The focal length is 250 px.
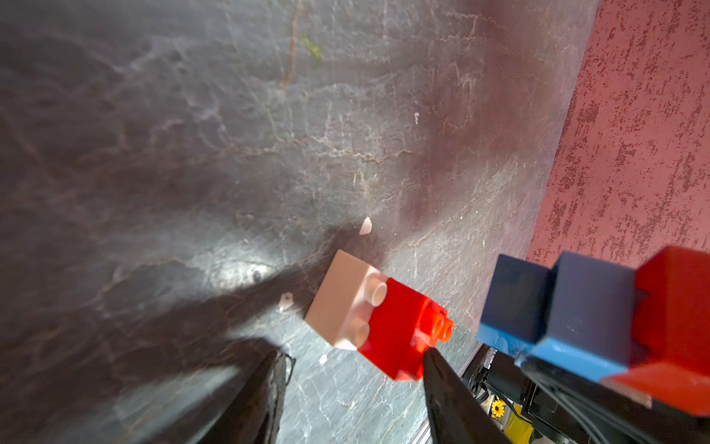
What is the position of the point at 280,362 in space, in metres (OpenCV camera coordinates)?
(-0.026, 0.048, 0.091)

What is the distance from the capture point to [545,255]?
0.634 m

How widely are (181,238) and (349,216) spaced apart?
2.48 inches

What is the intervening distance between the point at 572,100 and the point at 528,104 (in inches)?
17.18

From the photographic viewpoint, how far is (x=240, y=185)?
0.073m

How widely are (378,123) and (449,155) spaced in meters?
0.079

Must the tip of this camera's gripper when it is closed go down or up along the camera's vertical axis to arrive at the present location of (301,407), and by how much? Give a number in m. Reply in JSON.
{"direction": "down", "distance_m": 0.032}

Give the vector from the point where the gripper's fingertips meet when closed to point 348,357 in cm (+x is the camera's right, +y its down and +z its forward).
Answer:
(-0.2, 1.9, 4.2)

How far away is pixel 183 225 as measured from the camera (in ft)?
0.213

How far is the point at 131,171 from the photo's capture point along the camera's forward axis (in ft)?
0.181

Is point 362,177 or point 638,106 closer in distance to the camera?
point 362,177

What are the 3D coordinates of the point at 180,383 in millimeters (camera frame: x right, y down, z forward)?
(-51, 45, 74)

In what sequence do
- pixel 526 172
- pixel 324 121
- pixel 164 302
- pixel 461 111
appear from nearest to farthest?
pixel 164 302 < pixel 324 121 < pixel 461 111 < pixel 526 172

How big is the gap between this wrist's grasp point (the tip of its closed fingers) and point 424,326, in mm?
31

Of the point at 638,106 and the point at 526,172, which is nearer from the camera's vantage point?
the point at 526,172

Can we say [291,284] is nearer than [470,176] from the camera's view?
Yes

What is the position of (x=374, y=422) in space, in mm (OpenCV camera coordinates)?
(16, 138, 183)

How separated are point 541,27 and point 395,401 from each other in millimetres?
358

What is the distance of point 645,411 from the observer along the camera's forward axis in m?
0.085

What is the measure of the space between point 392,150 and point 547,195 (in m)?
0.679

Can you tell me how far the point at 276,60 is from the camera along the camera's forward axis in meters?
0.072

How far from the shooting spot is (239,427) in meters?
0.062

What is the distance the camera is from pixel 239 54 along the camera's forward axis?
0.065m

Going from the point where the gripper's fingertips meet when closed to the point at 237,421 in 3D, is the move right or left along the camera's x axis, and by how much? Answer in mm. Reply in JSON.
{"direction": "left", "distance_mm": 29}

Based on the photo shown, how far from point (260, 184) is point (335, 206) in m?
0.034

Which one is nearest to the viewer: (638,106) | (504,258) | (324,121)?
(324,121)

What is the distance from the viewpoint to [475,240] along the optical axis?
260 mm
